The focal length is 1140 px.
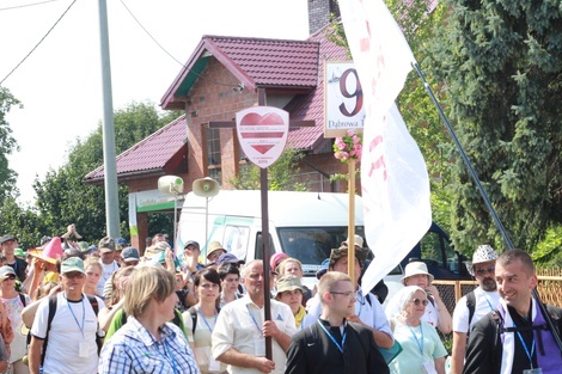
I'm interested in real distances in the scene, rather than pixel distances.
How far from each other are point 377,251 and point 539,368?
3.88 ft

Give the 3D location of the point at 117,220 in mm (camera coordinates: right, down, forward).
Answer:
(-2838, 582, 19843)

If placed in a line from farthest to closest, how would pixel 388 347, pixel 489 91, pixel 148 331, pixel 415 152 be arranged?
pixel 489 91, pixel 388 347, pixel 415 152, pixel 148 331

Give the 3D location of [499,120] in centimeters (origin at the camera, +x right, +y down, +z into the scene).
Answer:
(351, -107, 1849)

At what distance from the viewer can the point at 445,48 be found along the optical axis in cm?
1896

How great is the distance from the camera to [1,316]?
36.4 ft

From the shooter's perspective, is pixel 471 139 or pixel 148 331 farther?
pixel 471 139

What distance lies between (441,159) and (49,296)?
1246 centimetres

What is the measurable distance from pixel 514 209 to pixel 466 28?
9.98 ft

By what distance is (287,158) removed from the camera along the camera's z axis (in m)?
28.5

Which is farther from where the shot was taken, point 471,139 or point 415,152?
point 471,139

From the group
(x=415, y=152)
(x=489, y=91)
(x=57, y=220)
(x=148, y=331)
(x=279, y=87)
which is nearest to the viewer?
(x=148, y=331)

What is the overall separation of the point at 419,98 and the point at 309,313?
13.9 meters

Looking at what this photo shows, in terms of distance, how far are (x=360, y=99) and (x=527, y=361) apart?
8.94 m

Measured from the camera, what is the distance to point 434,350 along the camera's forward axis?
947 cm

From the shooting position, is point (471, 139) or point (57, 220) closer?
point (471, 139)

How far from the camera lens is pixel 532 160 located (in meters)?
18.0

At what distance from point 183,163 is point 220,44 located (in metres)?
4.66

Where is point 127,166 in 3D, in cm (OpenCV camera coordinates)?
(-516, -68, 3841)

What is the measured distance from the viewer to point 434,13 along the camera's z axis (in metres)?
23.7

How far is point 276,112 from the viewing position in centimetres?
1009

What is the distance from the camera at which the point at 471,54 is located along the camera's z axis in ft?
59.6

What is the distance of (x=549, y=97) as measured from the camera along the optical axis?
18383 mm
